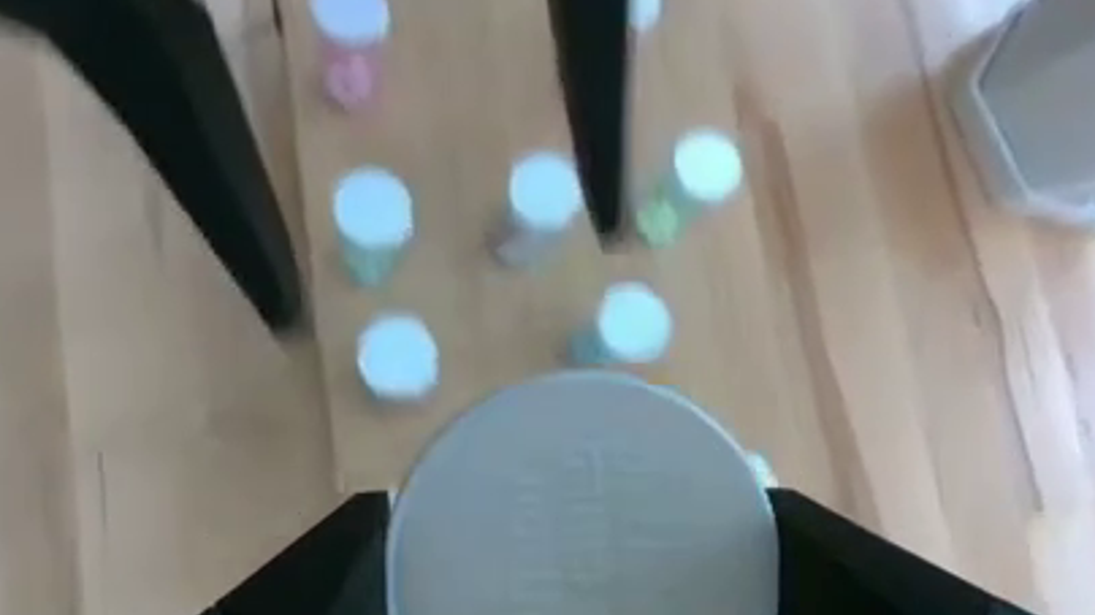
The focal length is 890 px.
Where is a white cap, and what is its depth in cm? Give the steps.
Location: (345, 1)
Opposite edges: (310, 8), (386, 8)
Size in the image = 386 - 310 = 76 px
Real size ≈ 2.7 cm
Depth = focal length × real size / size in the image = 890 × 2.7 / 76 = 31.6 cm
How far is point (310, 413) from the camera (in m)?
0.387
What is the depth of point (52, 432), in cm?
36.8
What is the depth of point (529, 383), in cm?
9.7
